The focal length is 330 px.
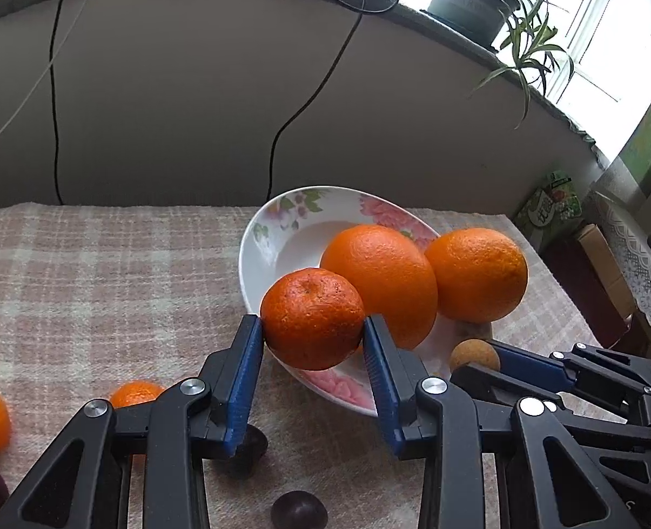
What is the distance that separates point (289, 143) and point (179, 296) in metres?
0.250

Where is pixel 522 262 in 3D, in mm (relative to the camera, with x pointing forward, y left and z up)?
(174, -118, -1)

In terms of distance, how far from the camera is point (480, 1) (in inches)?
13.36

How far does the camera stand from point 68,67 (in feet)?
0.631

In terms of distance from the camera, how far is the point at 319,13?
0.852 feet

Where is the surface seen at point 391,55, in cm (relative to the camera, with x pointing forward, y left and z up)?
(32.6, -8.0, 24.0)

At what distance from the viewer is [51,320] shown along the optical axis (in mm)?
135

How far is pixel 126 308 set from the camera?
16.2cm

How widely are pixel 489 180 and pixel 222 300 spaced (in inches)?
23.66

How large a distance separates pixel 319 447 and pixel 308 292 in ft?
0.306

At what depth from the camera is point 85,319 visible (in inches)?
5.78

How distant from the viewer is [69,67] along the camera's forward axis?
0.193 metres

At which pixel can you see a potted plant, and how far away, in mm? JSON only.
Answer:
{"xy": [473, 5], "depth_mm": 348}

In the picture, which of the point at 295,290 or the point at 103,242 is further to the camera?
the point at 103,242

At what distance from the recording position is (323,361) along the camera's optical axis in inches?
4.70

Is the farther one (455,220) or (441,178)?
(441,178)

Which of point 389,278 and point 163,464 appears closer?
point 163,464

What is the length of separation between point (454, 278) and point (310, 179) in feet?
0.953

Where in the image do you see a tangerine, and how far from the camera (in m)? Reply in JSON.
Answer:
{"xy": [312, 311], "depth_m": 0.115}

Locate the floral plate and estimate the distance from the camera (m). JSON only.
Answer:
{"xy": [274, 251], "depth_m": 0.203}
